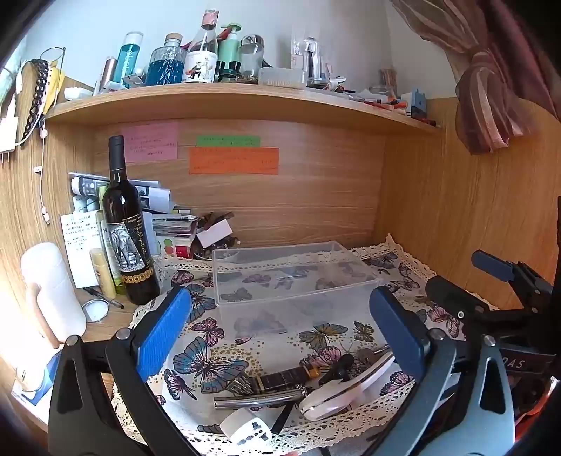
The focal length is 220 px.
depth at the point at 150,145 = 39.6 cm.
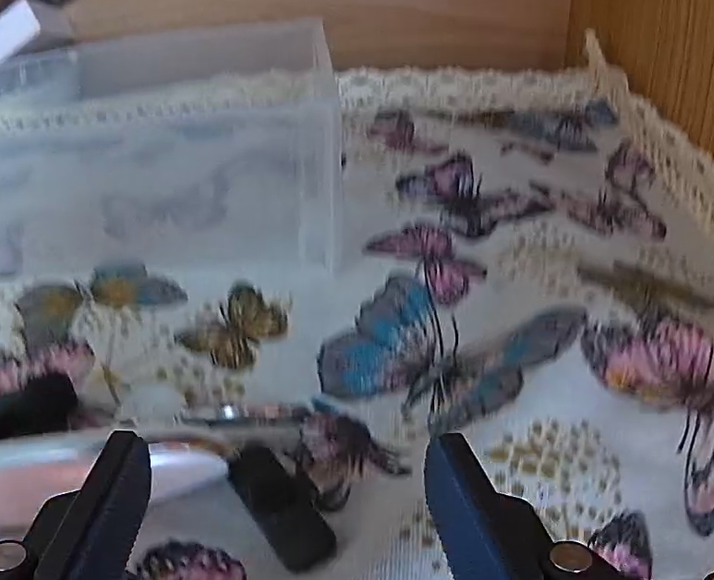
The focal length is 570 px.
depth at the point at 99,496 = 8.1 cm.
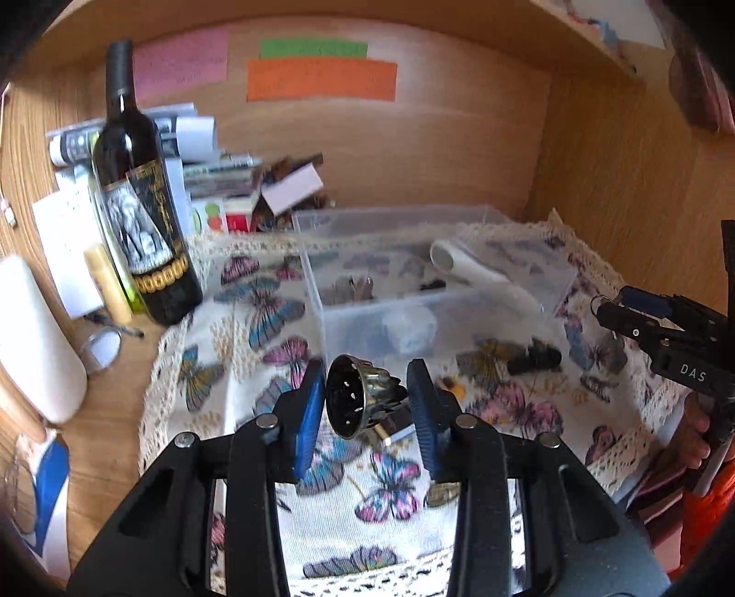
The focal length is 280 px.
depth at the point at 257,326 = 24.1 cm.
